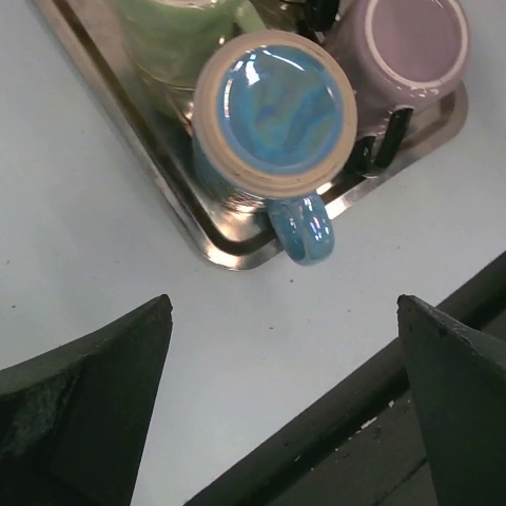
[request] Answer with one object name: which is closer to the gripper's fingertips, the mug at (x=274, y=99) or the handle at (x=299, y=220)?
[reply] handle
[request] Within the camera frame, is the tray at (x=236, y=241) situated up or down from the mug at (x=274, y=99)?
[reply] down
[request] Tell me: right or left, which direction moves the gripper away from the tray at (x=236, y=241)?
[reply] right
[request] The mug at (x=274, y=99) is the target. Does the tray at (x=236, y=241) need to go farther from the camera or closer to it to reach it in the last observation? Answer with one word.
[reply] closer
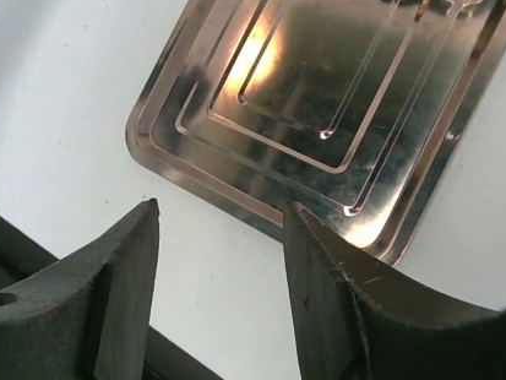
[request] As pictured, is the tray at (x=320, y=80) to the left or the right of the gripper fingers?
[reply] right
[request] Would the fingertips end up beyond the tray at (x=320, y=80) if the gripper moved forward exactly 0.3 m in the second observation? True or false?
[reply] true
